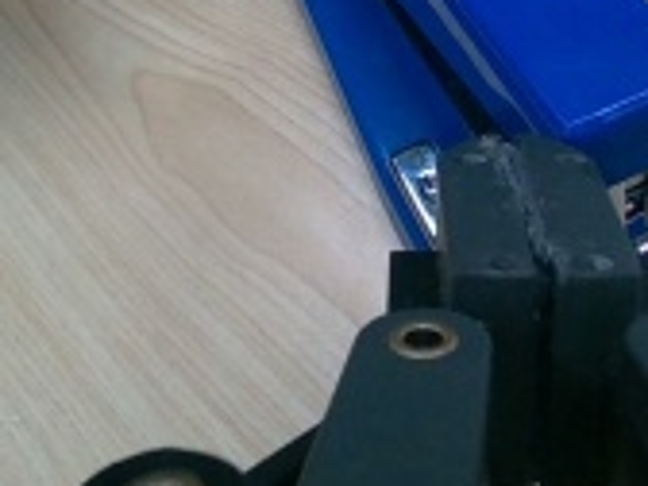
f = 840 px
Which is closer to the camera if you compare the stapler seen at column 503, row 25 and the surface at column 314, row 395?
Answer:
the stapler seen at column 503, row 25
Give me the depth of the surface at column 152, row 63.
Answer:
8.3 inches
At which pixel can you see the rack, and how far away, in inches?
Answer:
no rack visible
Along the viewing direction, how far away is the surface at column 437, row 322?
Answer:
2.9 inches
